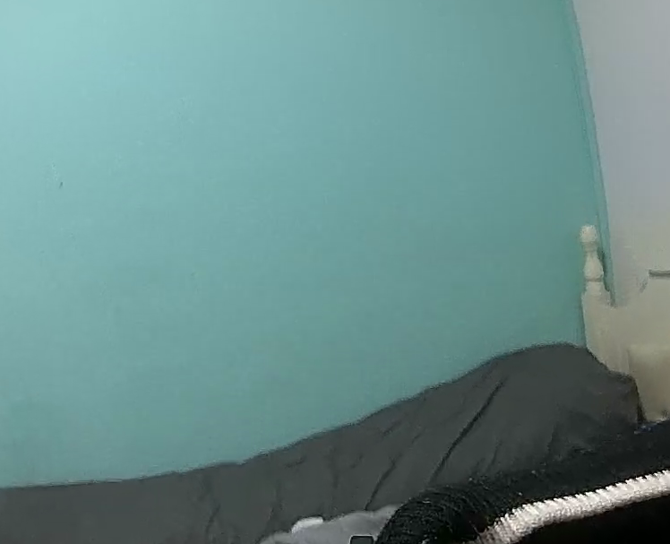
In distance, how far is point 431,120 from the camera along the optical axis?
144.6 cm

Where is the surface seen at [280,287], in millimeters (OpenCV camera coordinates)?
(-133, 35, 1361)

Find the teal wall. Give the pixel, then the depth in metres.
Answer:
(144,154), 1.283 metres

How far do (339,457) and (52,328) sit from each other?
77.5cm

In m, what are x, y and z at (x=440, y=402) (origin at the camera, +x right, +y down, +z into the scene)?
(0.260, 0.321, 1.320)

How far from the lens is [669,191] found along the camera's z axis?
124.6 centimetres

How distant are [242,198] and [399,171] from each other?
0.408 metres

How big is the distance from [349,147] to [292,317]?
457mm

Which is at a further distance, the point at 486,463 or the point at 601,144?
the point at 601,144

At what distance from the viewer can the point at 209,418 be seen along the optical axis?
131.3 centimetres

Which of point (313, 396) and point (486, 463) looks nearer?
point (486, 463)

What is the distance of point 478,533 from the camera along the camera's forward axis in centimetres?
8.8

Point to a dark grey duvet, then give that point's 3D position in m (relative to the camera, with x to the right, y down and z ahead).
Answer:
(252, 513), at (-0.187, 0.504, 1.089)

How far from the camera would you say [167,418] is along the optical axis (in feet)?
4.235

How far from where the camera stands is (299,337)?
1369mm

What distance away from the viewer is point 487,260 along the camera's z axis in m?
1.485

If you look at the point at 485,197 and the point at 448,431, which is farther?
the point at 485,197

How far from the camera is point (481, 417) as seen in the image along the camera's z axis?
4.093 ft

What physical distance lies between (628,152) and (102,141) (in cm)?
138.5
